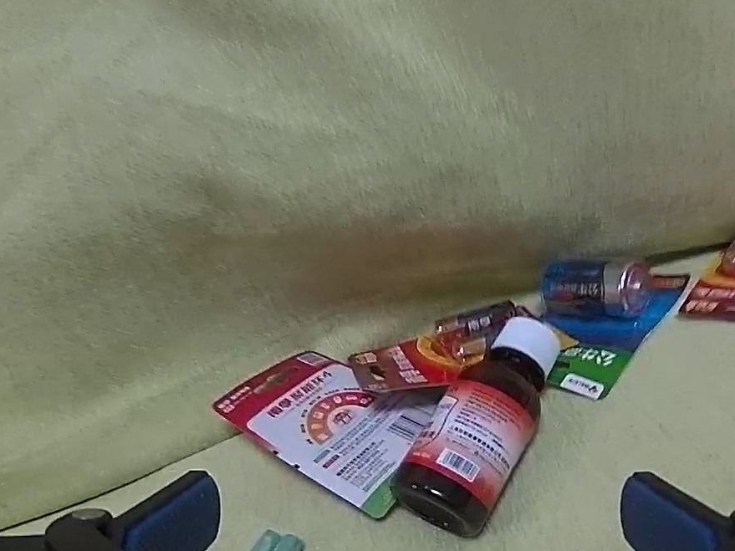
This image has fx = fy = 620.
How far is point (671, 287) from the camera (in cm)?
34.4
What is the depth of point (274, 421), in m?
0.32
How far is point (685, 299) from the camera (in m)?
0.33
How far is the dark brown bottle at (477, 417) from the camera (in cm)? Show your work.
Physical span ≈ 4.3 cm
Edge pixels: (442, 399), (528, 445)
Span in the image = √((528 − 442)² + (445 − 399)²) = 98 px
Distance from the camera = focal length × physical span / span in the image = 620 × 4.3 / 98 = 27.2 cm
